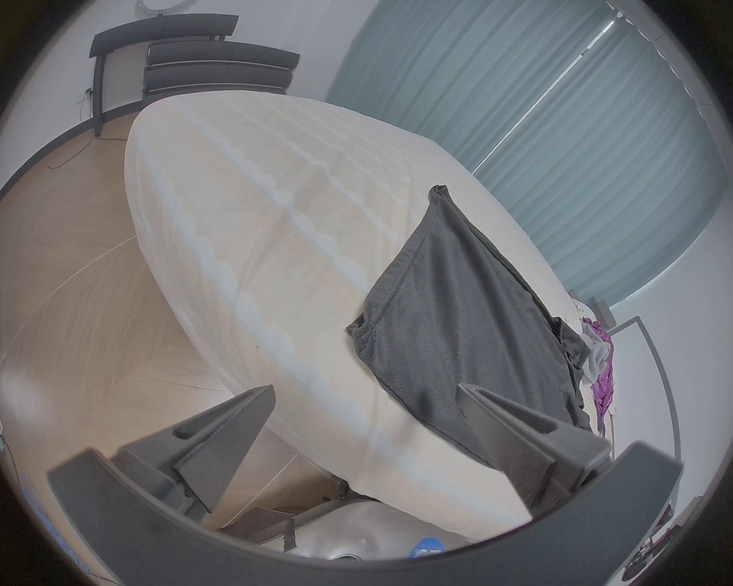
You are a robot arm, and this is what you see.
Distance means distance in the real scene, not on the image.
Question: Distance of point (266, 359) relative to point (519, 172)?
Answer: They're about 178.4 cm apart.

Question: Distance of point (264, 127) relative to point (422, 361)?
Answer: They're about 32.7 cm apart.

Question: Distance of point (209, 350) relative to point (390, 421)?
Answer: They're about 18.0 cm apart.

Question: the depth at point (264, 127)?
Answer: Close to 19.8 cm.

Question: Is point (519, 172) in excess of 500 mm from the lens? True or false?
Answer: True.

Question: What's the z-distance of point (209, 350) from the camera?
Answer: Roughly 16.1 cm from the viewpoint.

